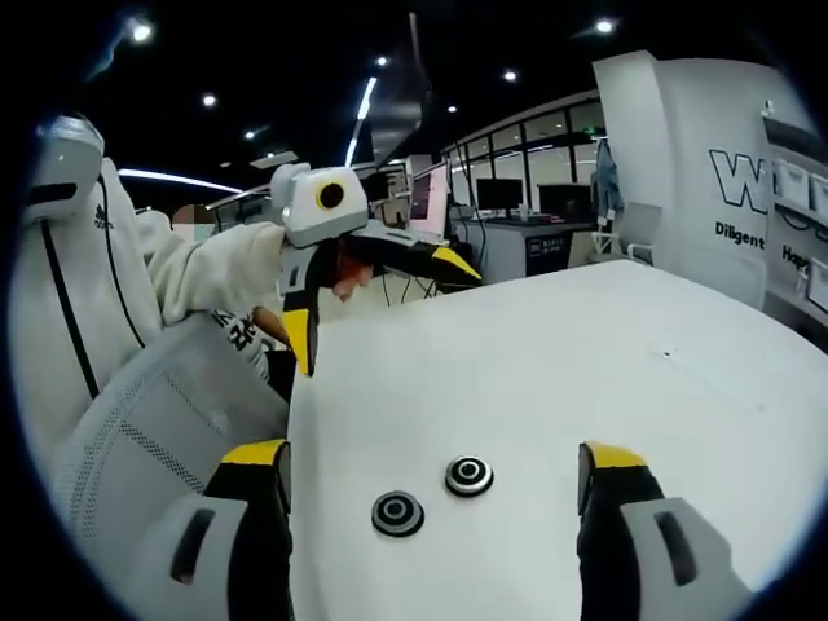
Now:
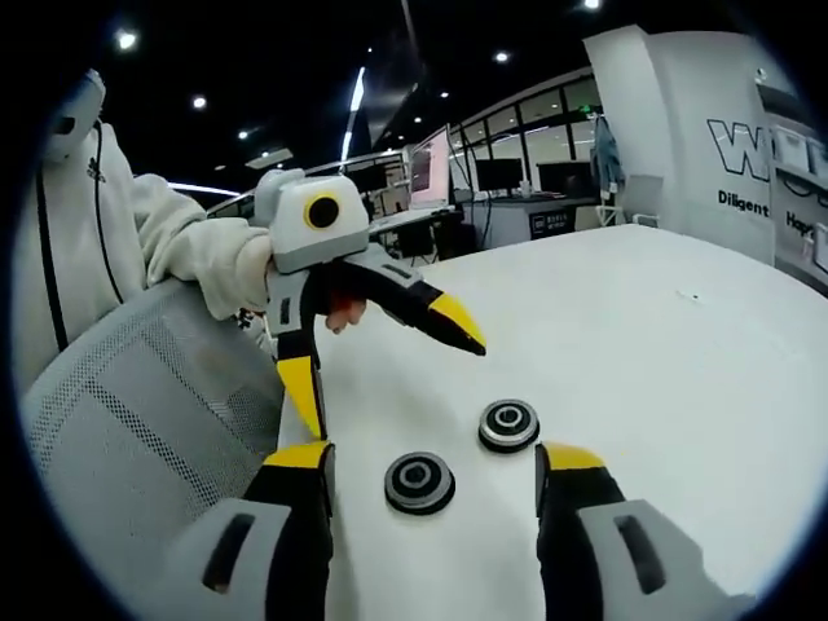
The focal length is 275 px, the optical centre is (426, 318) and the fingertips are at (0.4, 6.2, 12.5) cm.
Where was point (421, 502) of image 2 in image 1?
[399, 528]
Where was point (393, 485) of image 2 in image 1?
[378, 515]
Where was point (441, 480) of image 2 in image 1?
[413, 513]
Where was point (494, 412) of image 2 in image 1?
[458, 465]
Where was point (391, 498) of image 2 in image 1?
[376, 524]
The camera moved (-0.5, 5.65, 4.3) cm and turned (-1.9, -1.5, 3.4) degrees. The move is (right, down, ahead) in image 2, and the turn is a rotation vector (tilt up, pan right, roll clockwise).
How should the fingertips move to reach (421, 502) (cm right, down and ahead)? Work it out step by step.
Same point in image 1: (399, 528)
Lens distortion: too large to triangulate
Depth ≈ 13.1 cm
Right of the camera ≈ -0.3 cm
Down from the camera ≈ 10.5 cm
Offset = (right, down, depth) - fingertips = (-0.3, 10.5, 13.1) - (0.4, 6.2, 12.5) = (-0.7, 4.3, 0.6) cm
Would the fingertips close on that exact spot? no
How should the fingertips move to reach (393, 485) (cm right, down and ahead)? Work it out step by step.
Same point in image 1: (378, 515)
Lens distortion: too large to triangulate
Depth ≈ 14.3 cm
Right of the camera ≈ -2.0 cm
Down from the camera ≈ 10.1 cm
Offset = (right, down, depth) - fingertips = (-2.0, 10.1, 14.3) - (0.4, 6.2, 12.5) = (-2.4, 3.9, 1.8) cm
Would the fingertips close on that exact spot? no
